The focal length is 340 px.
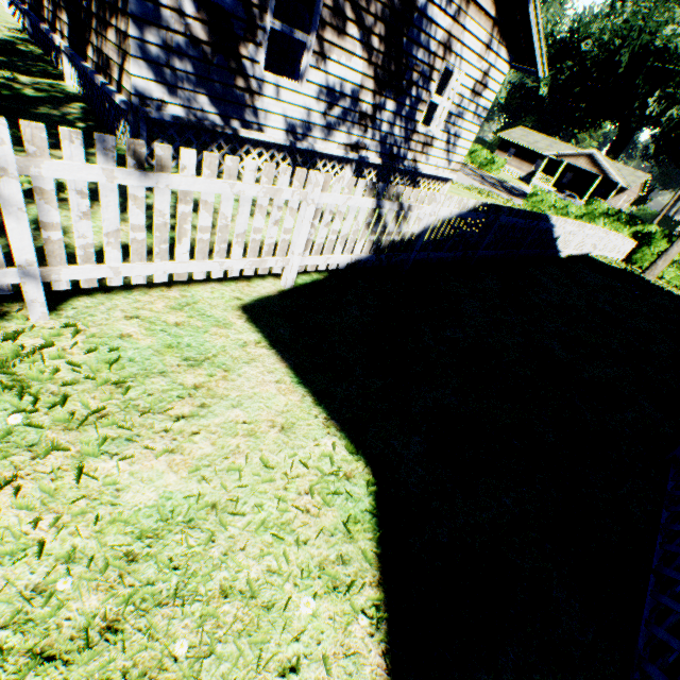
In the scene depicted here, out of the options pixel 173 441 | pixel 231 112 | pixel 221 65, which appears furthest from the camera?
pixel 231 112

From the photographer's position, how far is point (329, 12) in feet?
20.6

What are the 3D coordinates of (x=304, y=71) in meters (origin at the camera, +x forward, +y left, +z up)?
(6.70, 0.70, 5.28)

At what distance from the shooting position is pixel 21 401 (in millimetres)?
2238

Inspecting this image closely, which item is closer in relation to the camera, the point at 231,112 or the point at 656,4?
the point at 231,112

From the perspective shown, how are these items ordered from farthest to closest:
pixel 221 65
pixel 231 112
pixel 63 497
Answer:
1. pixel 231 112
2. pixel 221 65
3. pixel 63 497

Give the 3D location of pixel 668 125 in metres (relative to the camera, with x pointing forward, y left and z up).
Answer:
(50.91, -49.24, 32.06)

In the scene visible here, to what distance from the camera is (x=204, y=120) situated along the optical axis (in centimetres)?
613

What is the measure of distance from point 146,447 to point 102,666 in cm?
108

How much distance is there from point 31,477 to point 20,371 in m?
0.89

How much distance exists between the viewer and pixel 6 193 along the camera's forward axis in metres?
2.18

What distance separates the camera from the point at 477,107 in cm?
1050

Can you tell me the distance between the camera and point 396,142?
9.35 m

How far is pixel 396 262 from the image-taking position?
5.78 meters

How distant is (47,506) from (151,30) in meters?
6.37

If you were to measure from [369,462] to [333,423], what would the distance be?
439mm

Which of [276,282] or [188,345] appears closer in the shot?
[188,345]

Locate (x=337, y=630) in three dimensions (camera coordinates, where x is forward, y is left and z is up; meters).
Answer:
(1.83, 0.01, -1.57)

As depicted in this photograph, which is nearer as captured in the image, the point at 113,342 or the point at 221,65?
the point at 113,342

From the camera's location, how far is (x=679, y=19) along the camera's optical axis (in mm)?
51312

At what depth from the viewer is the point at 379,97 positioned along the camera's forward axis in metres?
8.09

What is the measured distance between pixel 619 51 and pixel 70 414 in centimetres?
7342

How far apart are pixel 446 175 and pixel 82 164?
11531mm
